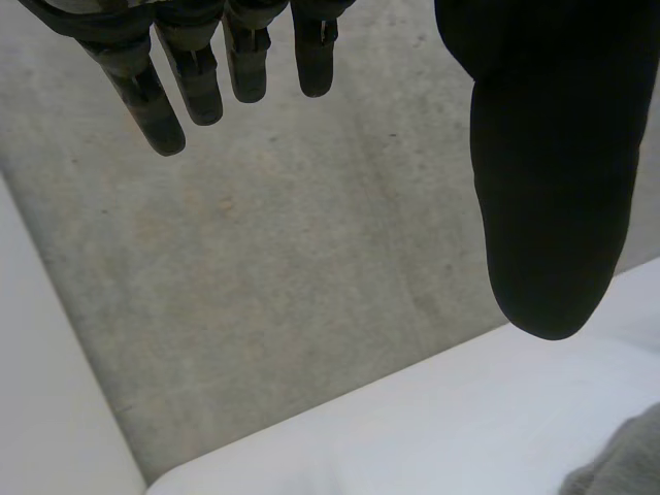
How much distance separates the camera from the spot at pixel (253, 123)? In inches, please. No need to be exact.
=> Estimated at 28 inches.
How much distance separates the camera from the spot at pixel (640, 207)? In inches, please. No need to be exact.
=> Estimated at 33 inches.
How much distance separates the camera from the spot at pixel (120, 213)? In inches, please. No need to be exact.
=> Estimated at 27 inches.
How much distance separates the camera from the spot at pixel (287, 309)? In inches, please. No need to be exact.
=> Estimated at 29 inches.
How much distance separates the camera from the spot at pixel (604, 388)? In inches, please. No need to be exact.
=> Estimated at 22 inches.
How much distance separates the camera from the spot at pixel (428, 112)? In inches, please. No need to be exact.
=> Estimated at 30 inches.
